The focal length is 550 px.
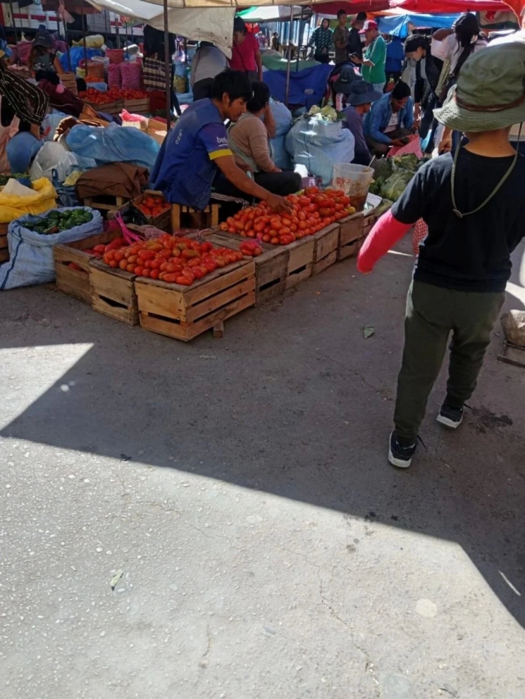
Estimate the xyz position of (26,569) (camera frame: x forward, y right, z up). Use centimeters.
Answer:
(237, -102, -95)

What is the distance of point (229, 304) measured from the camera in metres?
4.46

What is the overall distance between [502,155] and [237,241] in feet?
9.84

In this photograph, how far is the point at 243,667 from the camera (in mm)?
2049

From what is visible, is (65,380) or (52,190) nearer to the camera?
(65,380)

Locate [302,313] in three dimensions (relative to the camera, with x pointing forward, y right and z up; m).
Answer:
(4.86, 0.36, 0.32)

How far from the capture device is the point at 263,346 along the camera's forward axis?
4.29 meters

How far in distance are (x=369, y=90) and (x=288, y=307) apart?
595 cm

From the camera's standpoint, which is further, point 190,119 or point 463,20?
point 463,20

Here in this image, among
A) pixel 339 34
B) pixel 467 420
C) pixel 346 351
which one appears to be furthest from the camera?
pixel 339 34

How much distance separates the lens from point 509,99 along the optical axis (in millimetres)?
2170

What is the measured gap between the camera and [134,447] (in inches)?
124

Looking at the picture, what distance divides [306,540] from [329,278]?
3.47 meters

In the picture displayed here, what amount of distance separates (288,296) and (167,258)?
129 cm

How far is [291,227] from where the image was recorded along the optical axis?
17.1 ft

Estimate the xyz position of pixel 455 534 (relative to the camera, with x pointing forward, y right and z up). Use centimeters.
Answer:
(272, 96, -92)

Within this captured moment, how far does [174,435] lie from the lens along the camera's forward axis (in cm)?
326

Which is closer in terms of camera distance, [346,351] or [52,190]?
[346,351]

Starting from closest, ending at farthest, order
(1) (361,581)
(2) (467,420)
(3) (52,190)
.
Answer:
(1) (361,581), (2) (467,420), (3) (52,190)

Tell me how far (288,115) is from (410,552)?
7458 mm

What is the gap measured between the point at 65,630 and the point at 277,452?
1440 mm

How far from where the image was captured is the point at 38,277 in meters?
5.00

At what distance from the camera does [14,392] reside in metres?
3.53
